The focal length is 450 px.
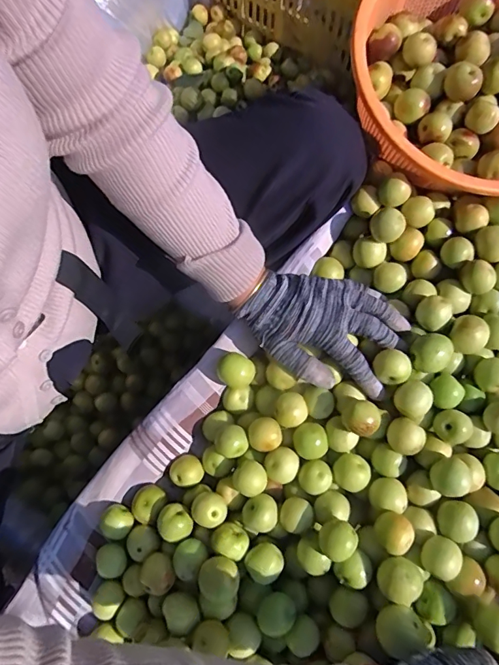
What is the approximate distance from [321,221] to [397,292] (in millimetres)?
109

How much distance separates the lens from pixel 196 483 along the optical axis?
17.45 inches

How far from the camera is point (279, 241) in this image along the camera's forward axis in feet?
1.520

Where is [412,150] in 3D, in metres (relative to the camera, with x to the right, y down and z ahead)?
(0.150, -0.168, 0.420)

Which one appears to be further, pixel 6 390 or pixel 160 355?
pixel 160 355

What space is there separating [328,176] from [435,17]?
0.282m

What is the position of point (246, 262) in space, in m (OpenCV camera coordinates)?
(-0.003, -0.065, 0.419)

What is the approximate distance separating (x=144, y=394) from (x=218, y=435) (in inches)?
11.56

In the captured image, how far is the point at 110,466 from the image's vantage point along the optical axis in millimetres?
453

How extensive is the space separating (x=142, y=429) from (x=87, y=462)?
0.259 metres

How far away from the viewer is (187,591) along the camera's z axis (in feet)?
1.314

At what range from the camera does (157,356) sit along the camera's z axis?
0.707 meters

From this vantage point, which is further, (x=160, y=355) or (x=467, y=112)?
(x=160, y=355)

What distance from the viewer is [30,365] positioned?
372 mm

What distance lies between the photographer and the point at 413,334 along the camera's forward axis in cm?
43.5

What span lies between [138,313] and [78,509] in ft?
0.727

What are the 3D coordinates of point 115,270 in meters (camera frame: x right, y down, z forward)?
(-0.135, -0.062, 0.459)

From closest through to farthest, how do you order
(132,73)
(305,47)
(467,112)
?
(132,73) < (467,112) < (305,47)

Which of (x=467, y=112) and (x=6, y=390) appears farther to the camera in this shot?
(x=467, y=112)

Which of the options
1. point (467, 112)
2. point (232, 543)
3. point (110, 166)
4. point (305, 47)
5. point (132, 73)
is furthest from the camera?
point (305, 47)

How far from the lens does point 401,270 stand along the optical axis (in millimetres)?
459

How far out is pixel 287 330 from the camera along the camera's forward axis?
16.47 inches

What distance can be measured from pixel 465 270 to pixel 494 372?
0.102m
